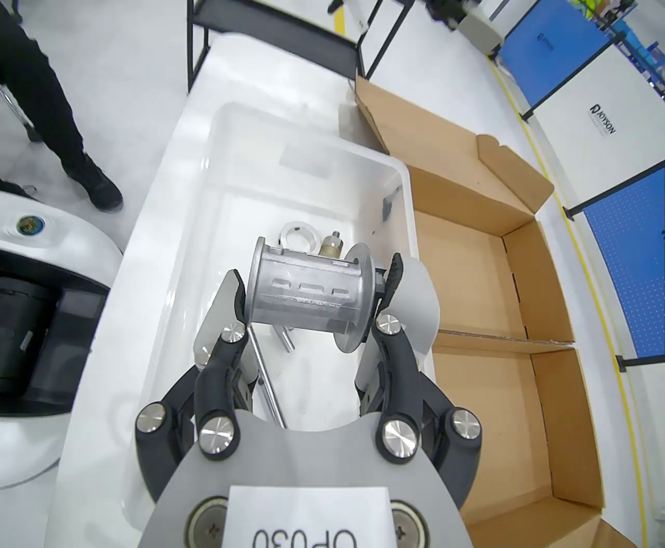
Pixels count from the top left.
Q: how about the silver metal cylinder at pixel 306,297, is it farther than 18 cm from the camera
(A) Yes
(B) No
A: (B)
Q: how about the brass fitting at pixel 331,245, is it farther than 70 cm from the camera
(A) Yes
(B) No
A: (B)
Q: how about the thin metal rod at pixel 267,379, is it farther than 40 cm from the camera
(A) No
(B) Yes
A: (A)
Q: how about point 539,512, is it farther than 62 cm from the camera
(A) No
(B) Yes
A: (A)
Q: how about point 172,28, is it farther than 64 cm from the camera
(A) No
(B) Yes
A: (B)
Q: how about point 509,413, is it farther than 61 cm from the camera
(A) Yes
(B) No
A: (B)
